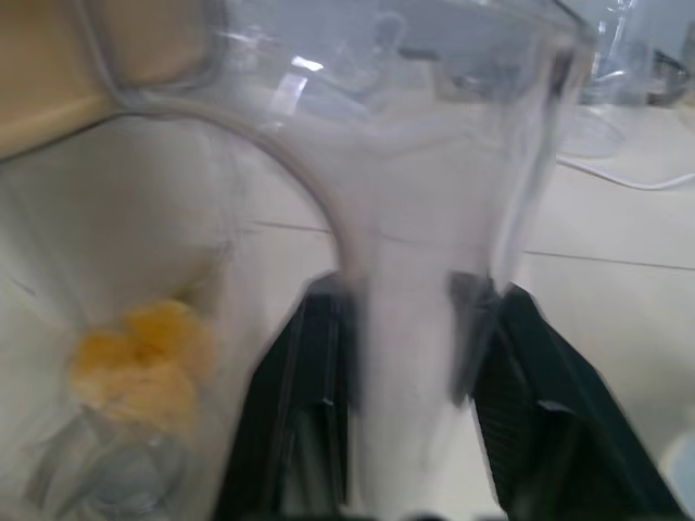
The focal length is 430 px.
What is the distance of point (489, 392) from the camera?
0.240 ft

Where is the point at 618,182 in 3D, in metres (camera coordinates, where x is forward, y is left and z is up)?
(0.346, -0.224, 0.063)

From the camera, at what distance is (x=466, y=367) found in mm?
74

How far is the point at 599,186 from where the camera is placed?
34.0cm

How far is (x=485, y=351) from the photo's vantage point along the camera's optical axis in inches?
2.87

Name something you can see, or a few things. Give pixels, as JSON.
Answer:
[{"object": "blade hub", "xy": [115, 478]}]

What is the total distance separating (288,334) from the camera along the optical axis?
0.070m

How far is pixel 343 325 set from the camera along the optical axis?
2.89 inches

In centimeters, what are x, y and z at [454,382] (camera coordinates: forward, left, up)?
(7.8, -2.0, -2.2)

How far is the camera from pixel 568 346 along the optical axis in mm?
72

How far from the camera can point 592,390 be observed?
6.4 cm
